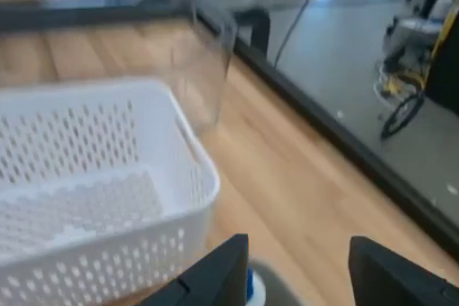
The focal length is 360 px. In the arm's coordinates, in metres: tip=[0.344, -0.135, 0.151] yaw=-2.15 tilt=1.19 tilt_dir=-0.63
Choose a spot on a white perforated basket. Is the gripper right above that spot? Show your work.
White perforated basket: pixel (50, 207)
Spot straight below the gripper: below the image
Error right in the image ≈ -0.172 m
Error up in the image ≈ 0.136 m
Image right, in the arm's axes = (cos(yaw), sin(yaw)) = (cos(-2.15), sin(-2.15)) = (-0.547, -0.837)
Image up, in the arm's axes = (-sin(yaw), cos(yaw)) = (0.837, -0.547)
Move = error right * image right + error up * image up = -0.172 * (-0.547, -0.837) + 0.136 * (0.837, -0.547) = (0.208, 0.070) m
Target = tip + move = (0.344, -0.135) + (0.208, 0.070) = (0.552, -0.065) m
Length of the move = sqrt(0.208^2 + 0.070^2) = 0.219 m
Lined up (within 0.02 m)? 0.219 >= 0.02, so no
